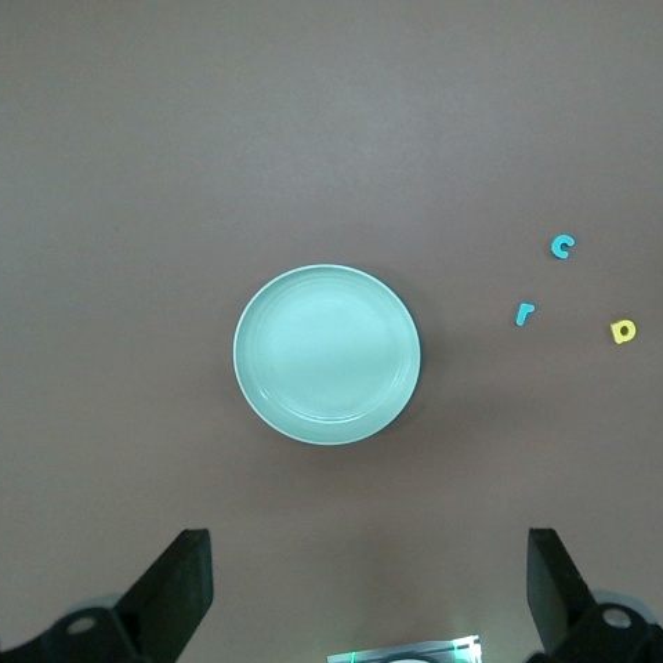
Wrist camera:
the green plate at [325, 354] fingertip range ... 17.1 inches
